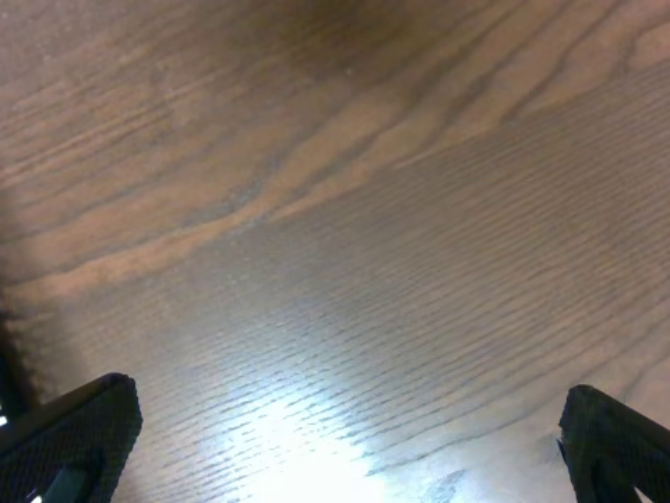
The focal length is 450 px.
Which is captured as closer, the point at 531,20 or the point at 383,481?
the point at 531,20

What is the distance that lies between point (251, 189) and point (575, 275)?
0.635ft

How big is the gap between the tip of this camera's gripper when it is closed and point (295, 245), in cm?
17.3

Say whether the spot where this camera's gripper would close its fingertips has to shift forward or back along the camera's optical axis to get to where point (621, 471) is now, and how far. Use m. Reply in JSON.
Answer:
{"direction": "back", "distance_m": 0.019}

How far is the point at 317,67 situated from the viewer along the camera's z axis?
25.4 centimetres

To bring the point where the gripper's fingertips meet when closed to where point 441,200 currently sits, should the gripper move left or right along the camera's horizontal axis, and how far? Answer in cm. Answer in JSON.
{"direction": "right", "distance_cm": 5.9}

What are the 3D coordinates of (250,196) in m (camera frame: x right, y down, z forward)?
(-0.048, -0.032, 0.261)

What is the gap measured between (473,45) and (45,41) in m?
0.24

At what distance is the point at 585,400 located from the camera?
0.282 feet

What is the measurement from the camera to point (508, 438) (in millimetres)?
266

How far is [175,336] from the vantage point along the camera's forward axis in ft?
0.88

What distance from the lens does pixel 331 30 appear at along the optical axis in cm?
25.3

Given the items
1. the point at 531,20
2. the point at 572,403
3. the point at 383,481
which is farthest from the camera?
the point at 383,481

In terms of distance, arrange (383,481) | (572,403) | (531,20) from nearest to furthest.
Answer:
(572,403) → (531,20) → (383,481)

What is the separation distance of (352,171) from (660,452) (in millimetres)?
210

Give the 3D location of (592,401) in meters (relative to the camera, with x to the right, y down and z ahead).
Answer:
(0.048, 0.028, 0.084)

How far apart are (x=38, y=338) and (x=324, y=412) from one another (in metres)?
0.17

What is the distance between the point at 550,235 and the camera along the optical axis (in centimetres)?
25.7

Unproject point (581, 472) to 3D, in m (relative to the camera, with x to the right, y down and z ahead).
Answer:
(0.049, 0.044, 0.087)

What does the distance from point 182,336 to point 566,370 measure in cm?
22.7

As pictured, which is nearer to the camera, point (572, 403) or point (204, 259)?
point (572, 403)

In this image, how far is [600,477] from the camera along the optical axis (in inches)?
3.24

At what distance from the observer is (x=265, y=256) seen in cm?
26.3

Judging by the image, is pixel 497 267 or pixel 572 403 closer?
pixel 572 403

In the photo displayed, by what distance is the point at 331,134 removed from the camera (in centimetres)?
25.7

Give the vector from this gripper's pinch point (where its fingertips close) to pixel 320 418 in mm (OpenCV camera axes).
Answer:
(-11, 64, 174)

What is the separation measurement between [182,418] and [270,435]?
53 millimetres
